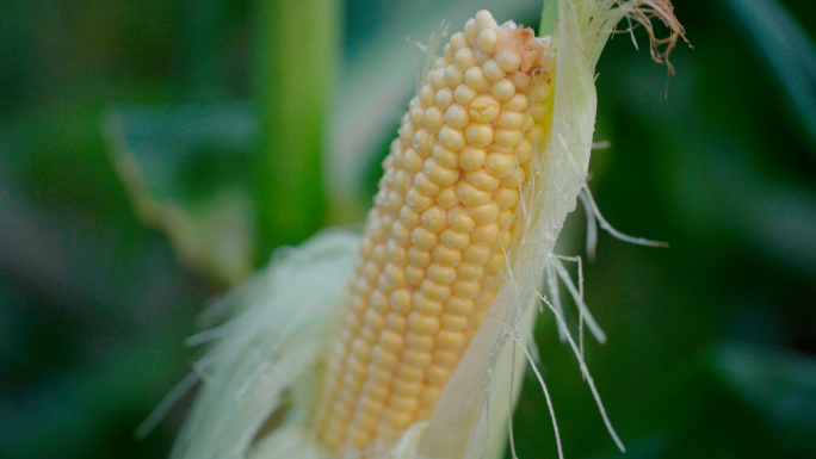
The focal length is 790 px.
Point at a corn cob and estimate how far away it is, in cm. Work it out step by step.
Pixel: (438, 233)
Edge pixels: (356, 447), (513, 25)
Span in pixels = sqrt((513 - 356)^2 + (447 - 25)^2) = 450 px
Actual span ≈ 14.0 cm
Depth = focal length * actual span / span in pixels = 790 * 14.0 / 450 = 24.6 cm
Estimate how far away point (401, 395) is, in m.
0.28
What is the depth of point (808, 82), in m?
0.31
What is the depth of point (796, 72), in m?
0.30
